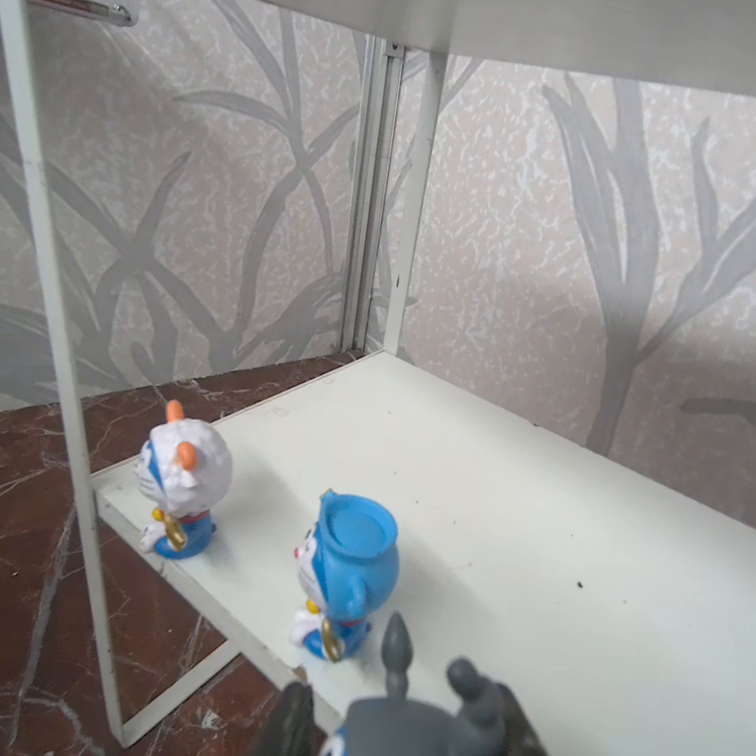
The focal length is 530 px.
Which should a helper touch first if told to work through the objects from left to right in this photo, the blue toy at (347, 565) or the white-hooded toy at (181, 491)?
The white-hooded toy.
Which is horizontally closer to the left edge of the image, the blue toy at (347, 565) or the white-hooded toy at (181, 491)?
The white-hooded toy.
